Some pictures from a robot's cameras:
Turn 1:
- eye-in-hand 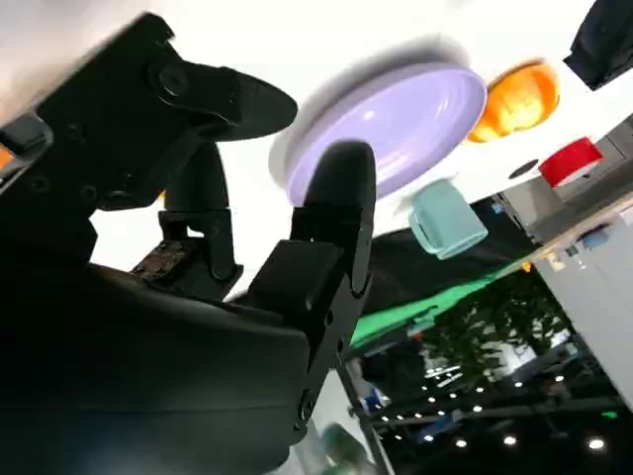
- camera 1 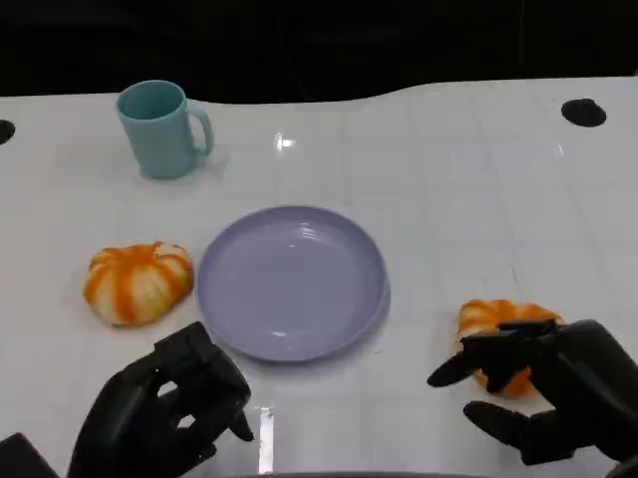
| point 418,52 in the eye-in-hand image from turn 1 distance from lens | 28.2 centimetres |
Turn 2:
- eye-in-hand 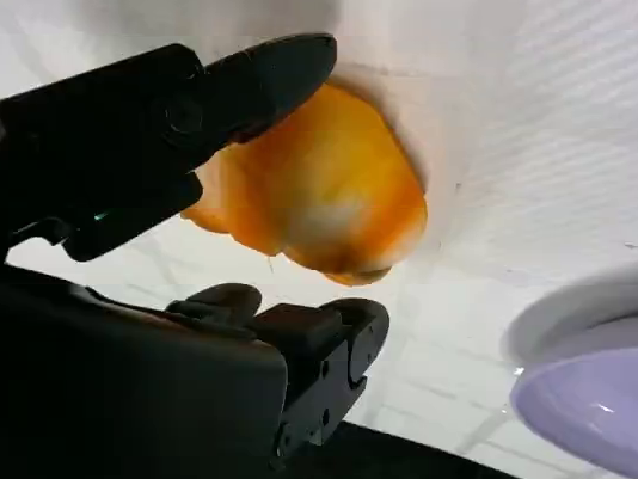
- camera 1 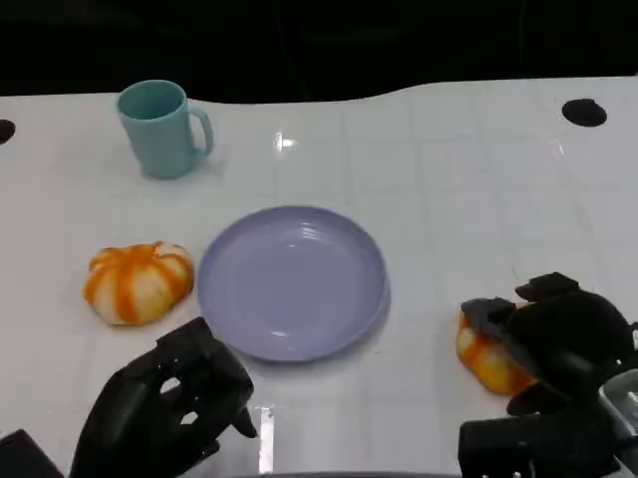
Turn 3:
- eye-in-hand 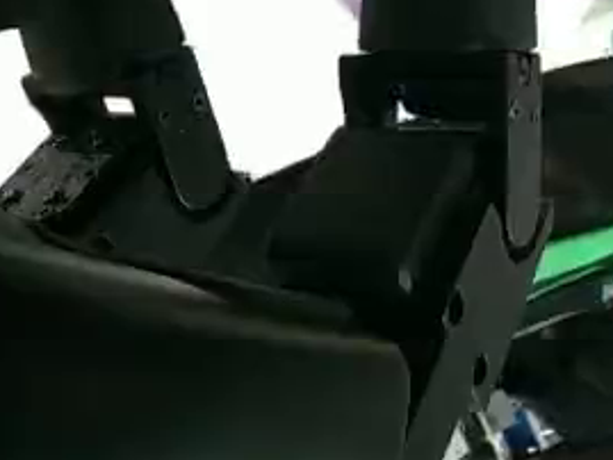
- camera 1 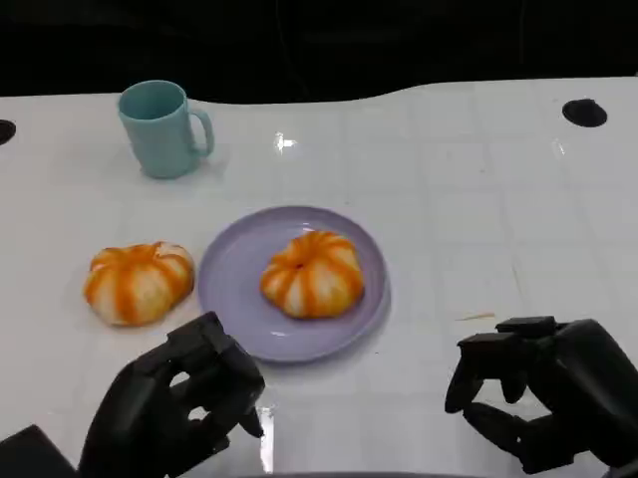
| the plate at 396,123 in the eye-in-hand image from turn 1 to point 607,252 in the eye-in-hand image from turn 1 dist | 245.4 centimetres |
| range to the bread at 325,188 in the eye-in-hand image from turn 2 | 14.2 centimetres |
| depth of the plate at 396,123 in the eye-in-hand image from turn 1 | 34.9 centimetres |
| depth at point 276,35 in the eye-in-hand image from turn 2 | 14.0 centimetres |
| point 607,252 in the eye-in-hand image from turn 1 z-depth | 220.3 centimetres |
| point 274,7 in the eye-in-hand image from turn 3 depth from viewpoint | 37.7 centimetres |
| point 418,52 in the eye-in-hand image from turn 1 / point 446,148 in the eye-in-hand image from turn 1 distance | 14.0 centimetres |
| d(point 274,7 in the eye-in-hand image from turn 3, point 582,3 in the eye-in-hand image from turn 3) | 24.4 centimetres |
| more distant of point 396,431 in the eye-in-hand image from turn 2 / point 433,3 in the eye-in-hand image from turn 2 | point 396,431 in the eye-in-hand image from turn 2 |
